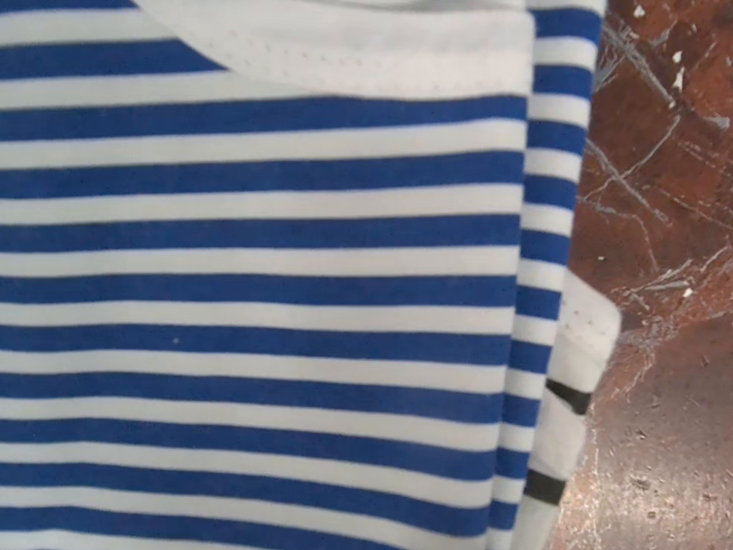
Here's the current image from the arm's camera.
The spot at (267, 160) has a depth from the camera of 0.098 meters.
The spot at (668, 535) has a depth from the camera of 0.149 meters.
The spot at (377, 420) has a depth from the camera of 0.096 meters.
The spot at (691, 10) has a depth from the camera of 0.136 meters.
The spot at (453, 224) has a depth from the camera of 0.092 meters.
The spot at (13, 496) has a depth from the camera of 0.116 meters.
